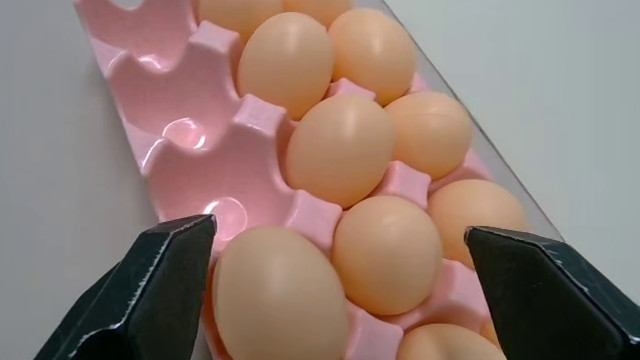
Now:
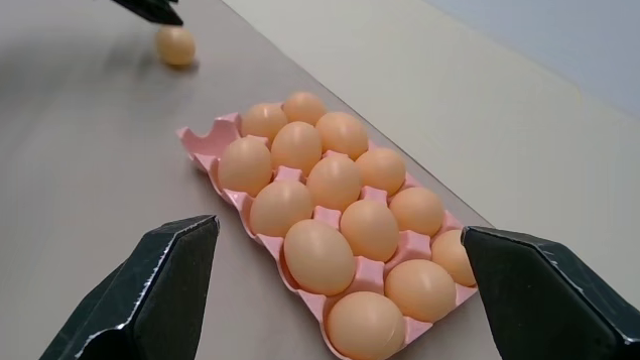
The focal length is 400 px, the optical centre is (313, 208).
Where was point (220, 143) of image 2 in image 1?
[157, 29]
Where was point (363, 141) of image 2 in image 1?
[406, 73]
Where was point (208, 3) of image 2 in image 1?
out of view
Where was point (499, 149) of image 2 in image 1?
[593, 122]
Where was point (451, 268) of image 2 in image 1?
hidden
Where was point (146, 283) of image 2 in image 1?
on the gripper
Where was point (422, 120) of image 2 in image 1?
[492, 53]
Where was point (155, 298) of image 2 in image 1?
on the gripper
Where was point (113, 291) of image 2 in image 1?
on the gripper
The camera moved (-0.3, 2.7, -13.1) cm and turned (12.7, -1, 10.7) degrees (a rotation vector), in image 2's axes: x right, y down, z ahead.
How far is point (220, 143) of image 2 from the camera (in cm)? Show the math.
In image 1: (157, 29)
Lens distortion: small
With the camera's turn undone = (157, 29) rotated by (-12.7, 1, -10.7) degrees = (154, 156)
Disparity in x = 154 - 220 = -66 px
Pixels from centre = 154 - 313 = -159 px
Depth = (focal length × move right - pixels from centre × move ahead) / disparity = (400 × (-0.3) - (-159) × (-13.1)) / (-66) = (-120 - 2082.9) / (-66) = -2202.9 / (-66) = 33.4 cm
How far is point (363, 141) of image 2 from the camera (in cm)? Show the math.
In image 1: (406, 73)
Lens distortion: small
With the camera's turn undone = (406, 73) rotated by (-12.7, 1, -10.7) degrees = (391, 151)
Disparity in x = 391 - 363 = 28 px
Pixels from centre = 391 - 313 = 78 px
Depth = (focal length × move right - pixels from centre × move ahead) / disparity = (400 × (-0.3) - 78 × (-13.1)) / 28 = (-120 - (-1021.8)) / 28 = 901.8 / 28 = 32.2 cm
